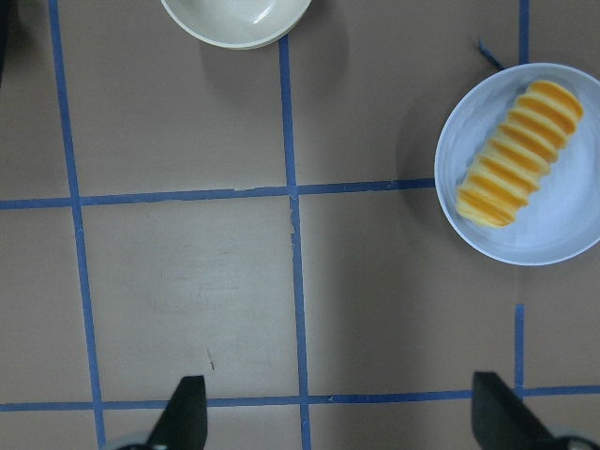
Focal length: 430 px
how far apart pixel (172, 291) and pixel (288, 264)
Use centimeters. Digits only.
13
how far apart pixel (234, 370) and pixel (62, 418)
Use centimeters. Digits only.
22
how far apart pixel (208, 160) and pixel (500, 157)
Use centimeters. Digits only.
30
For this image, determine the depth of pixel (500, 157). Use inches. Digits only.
16
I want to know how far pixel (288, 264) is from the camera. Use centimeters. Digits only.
48
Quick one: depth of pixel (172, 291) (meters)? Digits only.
0.49
